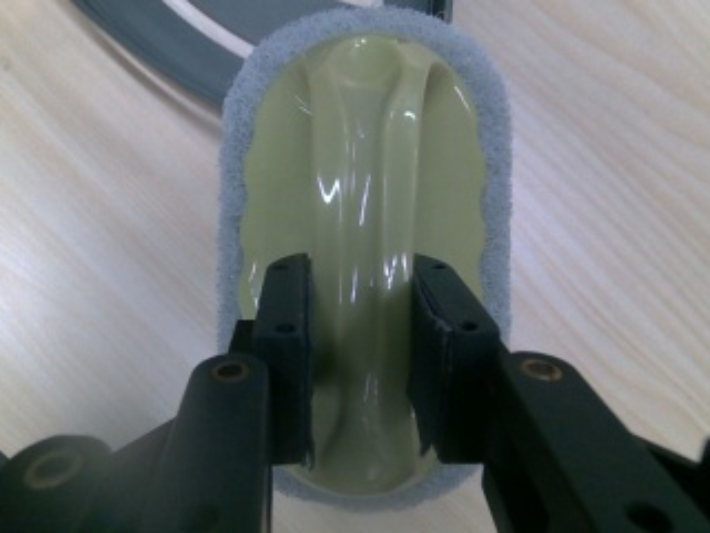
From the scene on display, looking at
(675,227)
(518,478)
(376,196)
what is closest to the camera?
(518,478)

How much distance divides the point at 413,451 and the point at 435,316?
29mm

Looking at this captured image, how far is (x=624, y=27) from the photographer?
231 millimetres

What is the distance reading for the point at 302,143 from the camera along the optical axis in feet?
0.321

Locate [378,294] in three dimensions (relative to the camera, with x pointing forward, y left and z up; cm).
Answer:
(8.9, -0.4, -0.5)

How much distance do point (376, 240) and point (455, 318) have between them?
0.020 metres

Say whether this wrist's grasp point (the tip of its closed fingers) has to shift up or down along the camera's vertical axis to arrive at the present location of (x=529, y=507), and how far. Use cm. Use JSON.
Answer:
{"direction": "down", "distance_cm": 2.5}

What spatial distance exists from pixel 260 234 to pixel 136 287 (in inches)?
6.15

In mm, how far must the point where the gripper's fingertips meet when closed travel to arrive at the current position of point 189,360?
156

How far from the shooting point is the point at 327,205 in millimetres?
89

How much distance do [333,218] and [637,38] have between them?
218mm

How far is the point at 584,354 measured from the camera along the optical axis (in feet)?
0.820

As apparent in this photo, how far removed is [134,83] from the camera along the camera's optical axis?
221 millimetres

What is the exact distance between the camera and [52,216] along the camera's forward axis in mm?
226

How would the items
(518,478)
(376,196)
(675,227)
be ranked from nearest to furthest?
(518,478), (376,196), (675,227)

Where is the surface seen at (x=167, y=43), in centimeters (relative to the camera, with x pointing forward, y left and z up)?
(21.8, 8.8, 10.4)

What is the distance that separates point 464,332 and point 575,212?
0.191m

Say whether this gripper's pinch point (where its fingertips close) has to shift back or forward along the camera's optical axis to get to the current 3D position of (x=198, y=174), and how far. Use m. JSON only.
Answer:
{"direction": "forward", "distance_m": 0.115}

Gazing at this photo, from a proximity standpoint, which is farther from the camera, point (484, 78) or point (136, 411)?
point (136, 411)

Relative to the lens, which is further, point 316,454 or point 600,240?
point 600,240

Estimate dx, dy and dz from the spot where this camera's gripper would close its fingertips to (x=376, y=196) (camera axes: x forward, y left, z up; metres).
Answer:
(-0.025, -0.005, 0.019)

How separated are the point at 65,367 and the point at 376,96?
0.740 feet

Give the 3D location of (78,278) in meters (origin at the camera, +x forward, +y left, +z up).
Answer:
(0.230, 0.138, -0.006)

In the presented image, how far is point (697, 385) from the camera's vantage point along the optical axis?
255 millimetres

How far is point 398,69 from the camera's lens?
0.092 m

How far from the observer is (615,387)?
9.96 inches

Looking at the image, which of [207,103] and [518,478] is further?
[207,103]
